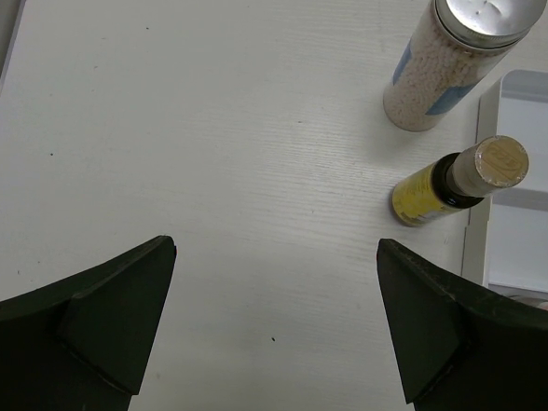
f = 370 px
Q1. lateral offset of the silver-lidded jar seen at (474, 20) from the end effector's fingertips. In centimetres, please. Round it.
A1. Approximately 11 centimetres to the right.

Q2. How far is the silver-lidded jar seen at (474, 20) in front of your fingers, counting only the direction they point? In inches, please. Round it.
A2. Looks like 5 inches.

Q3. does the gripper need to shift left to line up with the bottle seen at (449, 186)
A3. no

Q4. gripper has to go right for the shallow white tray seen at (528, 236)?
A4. yes

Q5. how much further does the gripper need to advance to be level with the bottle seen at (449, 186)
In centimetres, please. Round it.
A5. Estimated 7 centimetres.

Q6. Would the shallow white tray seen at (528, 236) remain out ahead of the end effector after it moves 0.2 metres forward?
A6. no

